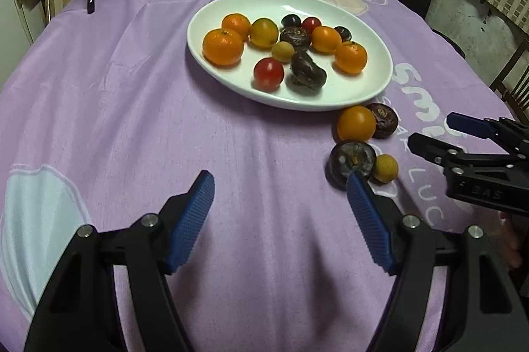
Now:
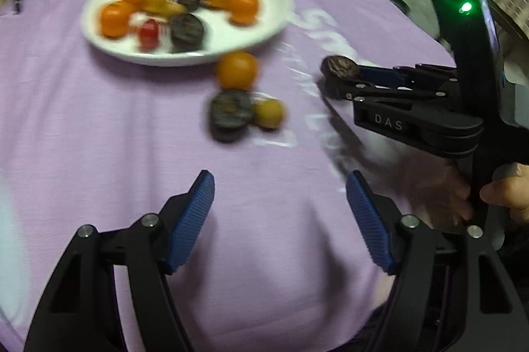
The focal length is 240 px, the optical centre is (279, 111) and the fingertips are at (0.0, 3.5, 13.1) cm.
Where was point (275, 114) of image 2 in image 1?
[392, 170]
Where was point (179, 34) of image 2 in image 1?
[302, 79]
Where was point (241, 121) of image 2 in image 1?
[365, 173]
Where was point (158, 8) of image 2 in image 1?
[267, 44]
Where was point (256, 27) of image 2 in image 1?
[362, 79]
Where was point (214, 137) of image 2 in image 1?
[333, 184]
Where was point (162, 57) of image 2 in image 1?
[284, 99]
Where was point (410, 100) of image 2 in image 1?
[503, 168]
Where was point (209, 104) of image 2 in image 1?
[328, 152]
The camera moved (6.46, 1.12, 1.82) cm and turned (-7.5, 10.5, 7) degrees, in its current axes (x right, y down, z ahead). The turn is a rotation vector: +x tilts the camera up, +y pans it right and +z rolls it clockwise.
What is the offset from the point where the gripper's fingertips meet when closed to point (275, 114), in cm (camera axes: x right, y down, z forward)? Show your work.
Match in image 1: (392, 170)
Lens distortion: too large to triangulate
Depth by eye ≈ 18.3 cm
Right of the camera = (x - centre x) * depth / focal length = (275 - 279) * 18.3 / 240 = -0.3 cm
Down from the camera = (y - centre y) * depth / focal length = (114 - 111) * 18.3 / 240 = 0.2 cm
Offset = (right, down, depth) - fingertips = (-0.3, 0.2, 18.3) - (0.0, 3.5, 13.1) = (-0.3, -3.3, 5.2) cm
Between the fingers? no
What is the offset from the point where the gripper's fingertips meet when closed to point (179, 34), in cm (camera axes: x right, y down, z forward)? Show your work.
Match in image 1: (302, 79)
Lens distortion: too large to triangulate
Depth by eye ≈ 19.6 cm
Right of the camera ≈ -9.1 cm
Down from the camera ≈ -6.9 cm
Offset = (right, down, depth) - fingertips = (-9.1, -6.9, 19.6) - (0.0, 3.5, 13.1) = (-9.1, -10.4, 6.5) cm
Between the fingers? no
